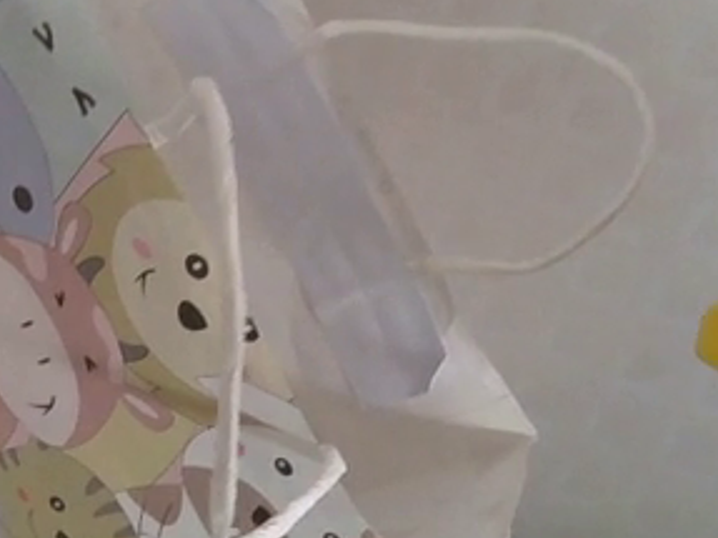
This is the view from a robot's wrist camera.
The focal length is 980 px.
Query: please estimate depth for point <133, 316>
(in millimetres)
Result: Approximately 213 mm
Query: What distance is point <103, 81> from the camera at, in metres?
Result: Approximately 0.197 m
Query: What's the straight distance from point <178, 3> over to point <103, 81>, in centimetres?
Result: Approximately 11.4 cm
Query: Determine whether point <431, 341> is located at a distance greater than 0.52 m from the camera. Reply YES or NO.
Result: NO
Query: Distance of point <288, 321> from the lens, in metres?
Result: Approximately 0.328 m
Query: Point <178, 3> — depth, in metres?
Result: Approximately 0.302 m
